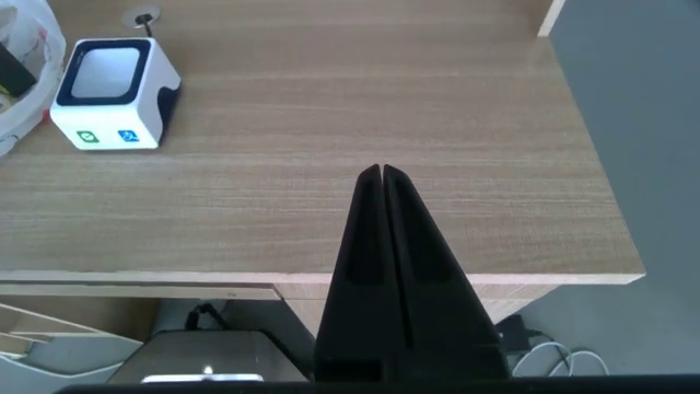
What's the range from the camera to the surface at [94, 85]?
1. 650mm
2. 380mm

2

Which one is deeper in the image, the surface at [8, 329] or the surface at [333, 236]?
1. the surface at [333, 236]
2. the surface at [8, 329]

2

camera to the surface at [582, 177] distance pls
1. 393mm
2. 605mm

1

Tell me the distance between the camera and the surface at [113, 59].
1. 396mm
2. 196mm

1

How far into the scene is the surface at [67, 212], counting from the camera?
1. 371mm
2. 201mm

1

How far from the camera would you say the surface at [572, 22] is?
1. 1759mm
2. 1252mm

1

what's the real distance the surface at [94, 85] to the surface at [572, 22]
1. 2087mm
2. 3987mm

1

